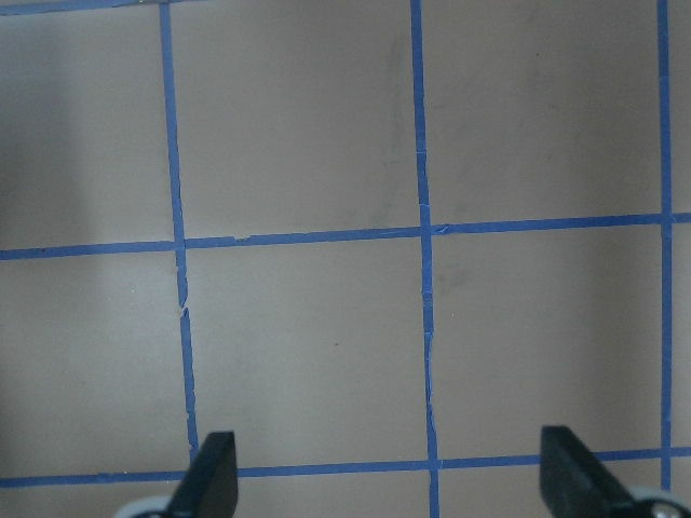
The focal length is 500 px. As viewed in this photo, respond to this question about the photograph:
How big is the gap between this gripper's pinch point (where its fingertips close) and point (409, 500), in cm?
39.7

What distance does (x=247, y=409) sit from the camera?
50.3 cm

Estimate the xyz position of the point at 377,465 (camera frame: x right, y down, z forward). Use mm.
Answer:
(31, 207, 506)

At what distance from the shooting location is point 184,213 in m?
0.49

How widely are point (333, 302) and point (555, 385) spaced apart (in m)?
0.24

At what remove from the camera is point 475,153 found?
48.4cm

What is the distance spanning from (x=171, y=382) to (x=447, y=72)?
0.41m

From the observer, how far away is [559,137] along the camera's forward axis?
482 mm

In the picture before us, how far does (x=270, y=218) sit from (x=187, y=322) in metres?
0.13

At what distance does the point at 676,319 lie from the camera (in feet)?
1.62

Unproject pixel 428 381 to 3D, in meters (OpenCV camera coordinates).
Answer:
(0.081, 0.121, 0.499)

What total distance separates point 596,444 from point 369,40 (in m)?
0.46

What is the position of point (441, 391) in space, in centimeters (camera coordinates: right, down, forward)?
(9.4, 13.0, 50.0)

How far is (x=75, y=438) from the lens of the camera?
0.51 metres

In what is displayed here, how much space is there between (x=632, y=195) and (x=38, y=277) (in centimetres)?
58.9

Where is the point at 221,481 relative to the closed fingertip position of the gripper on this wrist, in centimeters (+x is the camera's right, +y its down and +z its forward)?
(-4.5, 0.0, -3.0)

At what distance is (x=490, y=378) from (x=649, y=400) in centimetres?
16.1

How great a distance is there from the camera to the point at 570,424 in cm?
50.1

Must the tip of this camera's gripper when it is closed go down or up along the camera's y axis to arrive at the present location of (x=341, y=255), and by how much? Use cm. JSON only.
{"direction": "up", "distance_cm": 6.3}

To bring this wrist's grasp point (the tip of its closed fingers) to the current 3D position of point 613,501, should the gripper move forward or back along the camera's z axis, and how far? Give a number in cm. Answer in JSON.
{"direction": "back", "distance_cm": 5.2}

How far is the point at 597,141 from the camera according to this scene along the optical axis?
0.48 metres

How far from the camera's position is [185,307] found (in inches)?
19.56

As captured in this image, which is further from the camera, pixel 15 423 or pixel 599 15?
pixel 15 423
